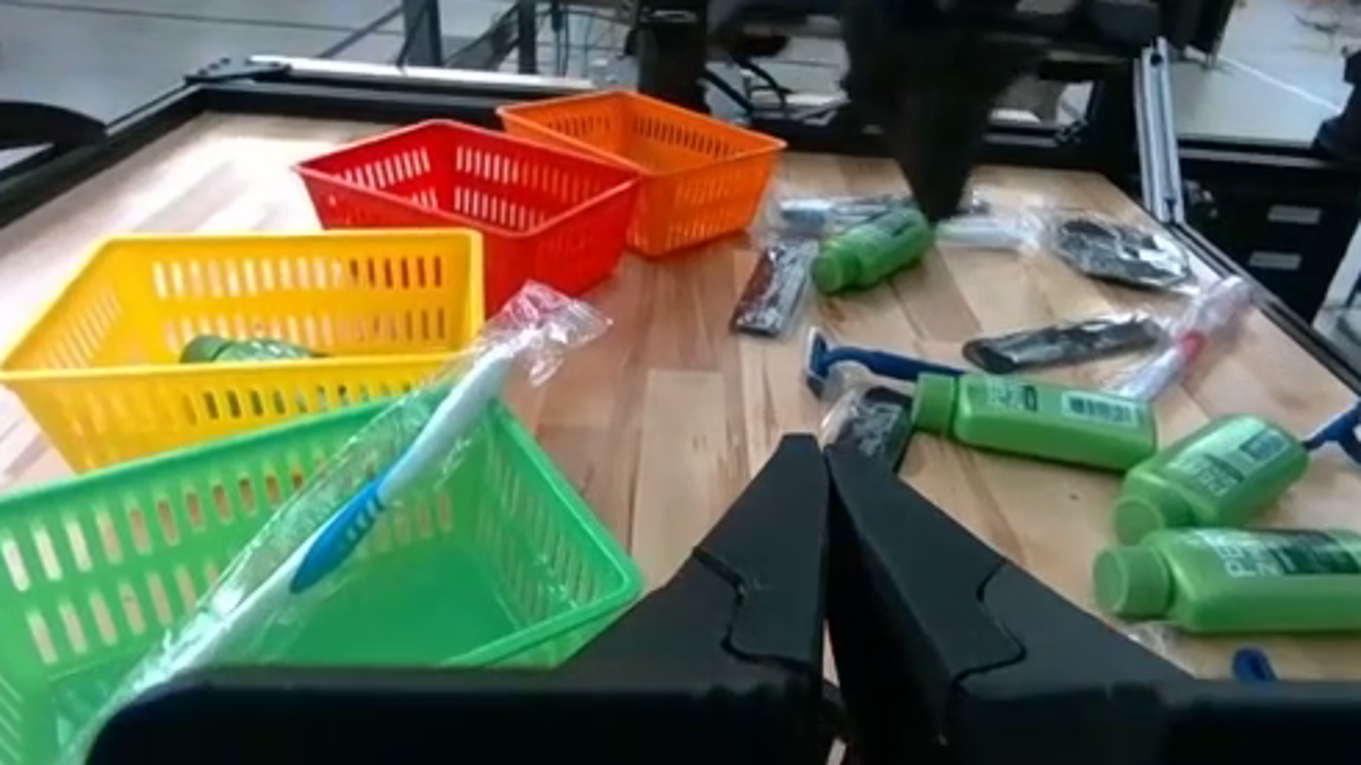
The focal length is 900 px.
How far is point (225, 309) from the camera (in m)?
0.400
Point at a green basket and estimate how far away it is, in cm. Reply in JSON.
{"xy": [42, 580], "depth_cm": 24.9}
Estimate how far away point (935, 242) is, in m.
0.620
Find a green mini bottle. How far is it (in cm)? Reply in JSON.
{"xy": [1223, 472], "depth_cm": 36.0}
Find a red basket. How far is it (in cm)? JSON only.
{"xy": [442, 173], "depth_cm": 57.6}
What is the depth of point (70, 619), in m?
0.256
